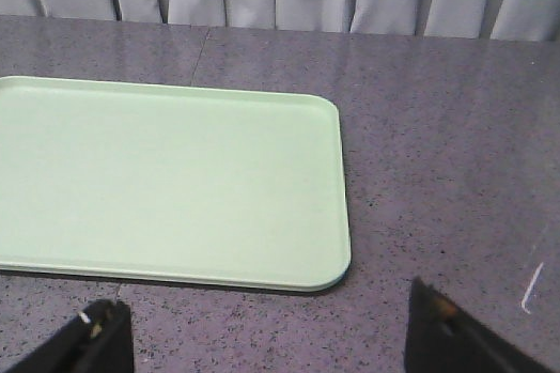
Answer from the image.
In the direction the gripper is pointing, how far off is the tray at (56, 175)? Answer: About 333 mm.
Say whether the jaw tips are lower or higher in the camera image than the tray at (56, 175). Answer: Lower.
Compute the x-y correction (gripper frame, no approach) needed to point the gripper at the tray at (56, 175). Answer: Left 178 mm, down 78 mm.
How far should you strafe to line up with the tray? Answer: Left 178 mm.
